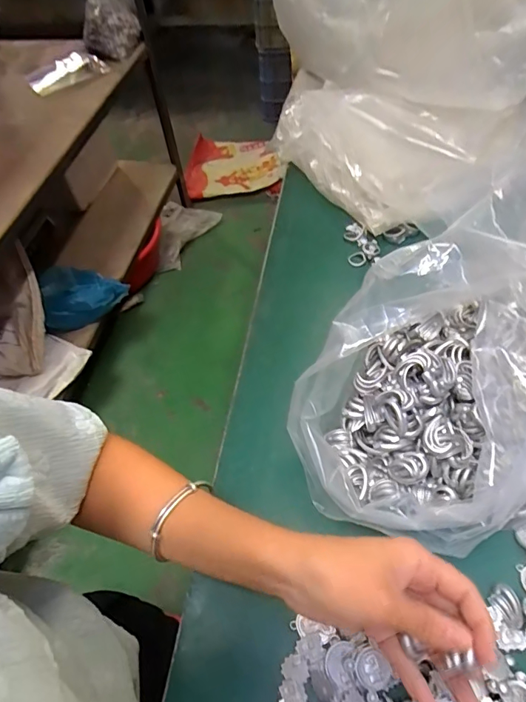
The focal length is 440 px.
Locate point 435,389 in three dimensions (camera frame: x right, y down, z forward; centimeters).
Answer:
(13.1, 3.1, 34.0)

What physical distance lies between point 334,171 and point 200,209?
1.17 meters

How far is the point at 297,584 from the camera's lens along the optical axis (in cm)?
24.7

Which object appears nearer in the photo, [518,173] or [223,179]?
[518,173]

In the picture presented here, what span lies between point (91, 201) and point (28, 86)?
1.172 feet

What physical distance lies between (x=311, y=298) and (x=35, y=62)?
1.17m

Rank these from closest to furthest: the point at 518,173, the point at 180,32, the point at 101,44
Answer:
the point at 518,173 → the point at 101,44 → the point at 180,32

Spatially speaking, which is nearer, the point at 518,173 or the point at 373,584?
the point at 373,584

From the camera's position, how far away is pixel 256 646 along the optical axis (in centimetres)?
31.6

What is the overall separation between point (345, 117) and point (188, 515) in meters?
0.60

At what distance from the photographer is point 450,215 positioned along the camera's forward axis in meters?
0.55

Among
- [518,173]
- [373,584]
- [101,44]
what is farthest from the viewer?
[101,44]

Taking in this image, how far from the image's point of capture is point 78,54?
1.26m

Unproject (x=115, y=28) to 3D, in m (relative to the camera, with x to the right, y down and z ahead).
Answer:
(-0.361, -0.779, 1.125)

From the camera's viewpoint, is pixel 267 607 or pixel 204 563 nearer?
pixel 204 563

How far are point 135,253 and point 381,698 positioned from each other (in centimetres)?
128.9

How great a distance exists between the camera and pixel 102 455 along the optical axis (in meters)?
0.31

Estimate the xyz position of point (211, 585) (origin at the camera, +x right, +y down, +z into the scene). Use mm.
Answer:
(-41, 189, 339)

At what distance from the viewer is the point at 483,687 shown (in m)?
0.29

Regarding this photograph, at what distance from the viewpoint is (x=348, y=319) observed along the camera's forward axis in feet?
1.07

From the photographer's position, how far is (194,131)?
1.99m

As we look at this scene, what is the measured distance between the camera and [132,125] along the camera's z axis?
190.6cm

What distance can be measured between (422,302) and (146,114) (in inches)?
73.72
